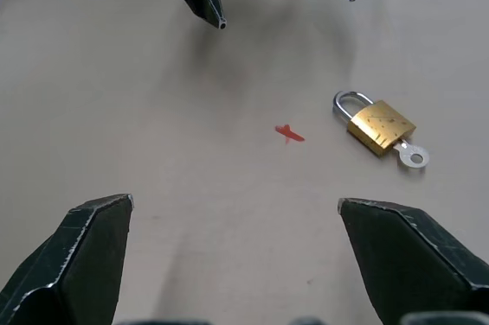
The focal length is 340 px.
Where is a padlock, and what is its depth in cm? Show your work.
Pixel: (378, 126)
Edge pixels: (336, 94), (426, 164)
Apparent size = √((426 − 336)² + (164 − 94)²) = 114 px
Actual size ≈ 5.7 cm
Depth = focal length × actual size ÷ apparent size = 340 × 5.7 ÷ 114 = 17.0 cm
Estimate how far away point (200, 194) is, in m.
0.161
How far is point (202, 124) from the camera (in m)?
0.183
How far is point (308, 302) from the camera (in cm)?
13.2
